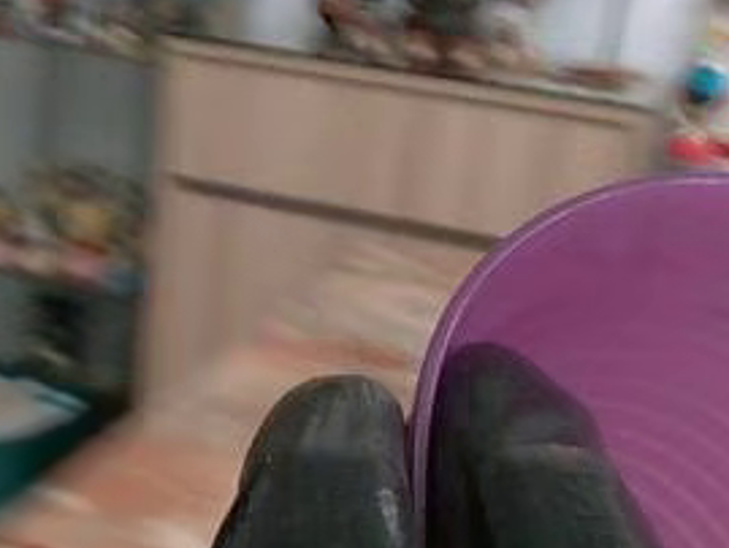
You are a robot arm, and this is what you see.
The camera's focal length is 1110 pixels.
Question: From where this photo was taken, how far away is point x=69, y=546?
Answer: 0.500 m

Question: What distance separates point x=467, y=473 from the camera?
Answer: 0.078 m

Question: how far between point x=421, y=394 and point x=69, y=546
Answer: 0.444 m

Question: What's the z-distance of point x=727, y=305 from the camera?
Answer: 0.132 m

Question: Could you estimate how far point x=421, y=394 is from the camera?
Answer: 0.096 m

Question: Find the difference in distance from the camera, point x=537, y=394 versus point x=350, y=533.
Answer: 0.022 m

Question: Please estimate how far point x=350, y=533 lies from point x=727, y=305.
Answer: 0.080 m

